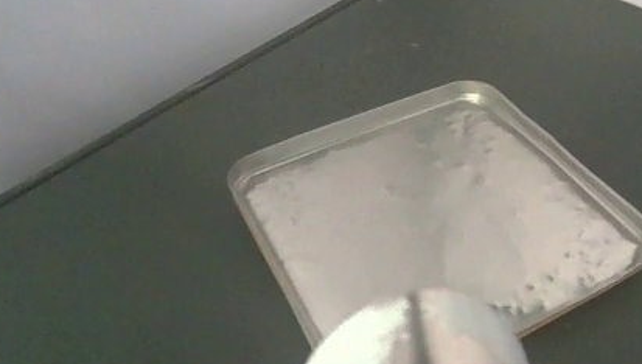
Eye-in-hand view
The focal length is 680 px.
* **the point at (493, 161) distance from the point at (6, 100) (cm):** 33.4
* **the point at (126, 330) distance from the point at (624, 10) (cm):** 42.7
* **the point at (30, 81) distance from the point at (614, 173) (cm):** 39.7
